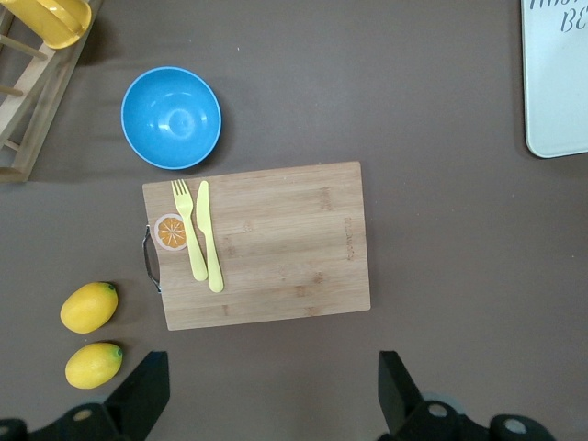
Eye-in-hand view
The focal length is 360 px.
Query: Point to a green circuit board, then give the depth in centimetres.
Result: No green circuit board in view, so I can't say.
Query: From where this photo was taken, how far away is the blue bowl (centimetres)? Roughly is fine.
Result: Looks like 52 cm.
Query: How far does the camera sit from the tape located at <131, 107> (centimetres)? Roughly is fine.
Result: I can't tell, because I don't see any tape.
Query: The surface at <232, 66> is how far from the camera (centimetres)? Roughly is fine.
Result: It's roughly 52 cm from the lens.
Query: Give a pixel on a yellow fork, and its distance along the optical axis in centimetres.
Result: <191, 229>, 54 cm
Query: what depth is the surface at <345, 140> at
Use centimetres. Roughly is fine.
Result: 54 cm from the camera.
